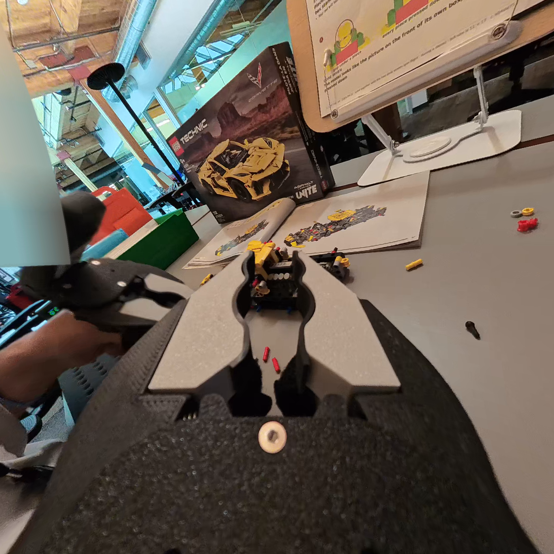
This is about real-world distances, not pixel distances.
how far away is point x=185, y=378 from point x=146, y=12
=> 199.4 inches.
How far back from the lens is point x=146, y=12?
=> 124.1 inches.
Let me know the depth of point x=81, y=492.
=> 1.8 inches.
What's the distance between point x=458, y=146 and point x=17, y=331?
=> 54.8 inches.
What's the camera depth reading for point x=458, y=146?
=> 15.0 inches.
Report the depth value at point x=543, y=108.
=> 13.8 inches.
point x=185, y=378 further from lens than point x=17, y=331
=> Nope.
